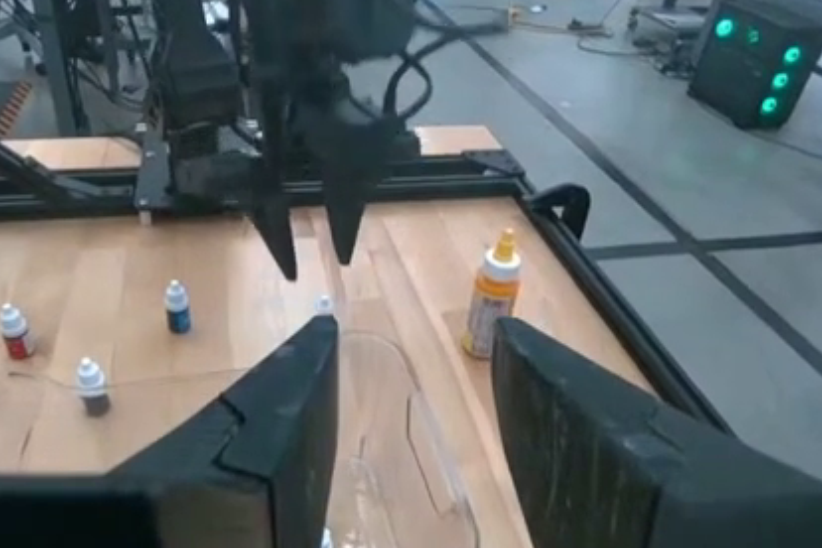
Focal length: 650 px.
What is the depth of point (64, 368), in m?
0.51
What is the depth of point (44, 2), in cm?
183.3
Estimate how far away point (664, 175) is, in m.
2.88
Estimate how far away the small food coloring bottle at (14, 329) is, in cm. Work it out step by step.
True size ≈ 4.7 cm
Endpoints: (7, 303), (23, 359)
Size in the image = √((23 - 7)² + (359 - 303)²) = 58 px
Depth = focal length × true size / size in the image = 650 × 4.7 / 58 = 52.7 cm
